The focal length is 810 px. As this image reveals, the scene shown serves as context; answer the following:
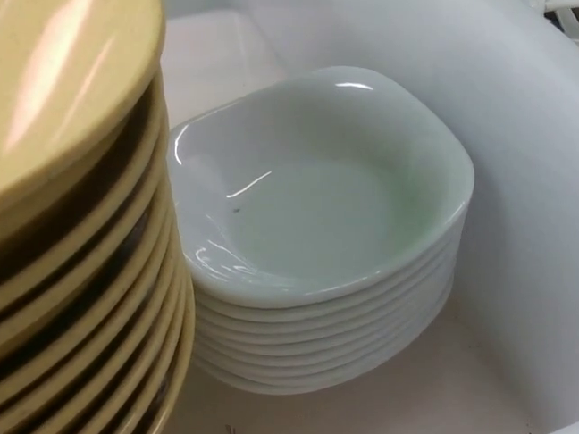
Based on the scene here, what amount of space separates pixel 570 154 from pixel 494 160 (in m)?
0.051

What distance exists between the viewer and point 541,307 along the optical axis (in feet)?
1.040

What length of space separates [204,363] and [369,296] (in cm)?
8.5

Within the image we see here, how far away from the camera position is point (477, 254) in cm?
35.6

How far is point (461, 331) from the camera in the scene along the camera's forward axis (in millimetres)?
387

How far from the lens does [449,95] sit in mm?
342

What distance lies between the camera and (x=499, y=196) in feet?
1.069

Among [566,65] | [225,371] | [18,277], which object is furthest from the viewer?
[225,371]

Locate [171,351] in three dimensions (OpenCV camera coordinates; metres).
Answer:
(-0.036, 0.041, 0.254)

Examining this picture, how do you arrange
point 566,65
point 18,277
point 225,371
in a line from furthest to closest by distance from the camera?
point 225,371 > point 566,65 > point 18,277

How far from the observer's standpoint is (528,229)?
0.310 m

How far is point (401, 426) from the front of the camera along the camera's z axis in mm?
349

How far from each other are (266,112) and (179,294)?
131 mm

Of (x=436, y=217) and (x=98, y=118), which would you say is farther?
(x=436, y=217)

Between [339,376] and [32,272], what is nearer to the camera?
[32,272]

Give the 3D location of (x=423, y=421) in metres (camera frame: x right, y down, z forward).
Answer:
(0.059, 0.091, 0.351)

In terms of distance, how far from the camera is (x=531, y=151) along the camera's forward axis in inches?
11.59

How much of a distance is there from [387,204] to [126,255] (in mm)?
153

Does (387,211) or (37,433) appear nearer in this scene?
(37,433)

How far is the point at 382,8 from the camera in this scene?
1.239ft

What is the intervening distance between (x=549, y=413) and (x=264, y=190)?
0.157 m

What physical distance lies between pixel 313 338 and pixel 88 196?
0.426 feet

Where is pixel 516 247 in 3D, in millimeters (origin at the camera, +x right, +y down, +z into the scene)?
(93, 13, 323)
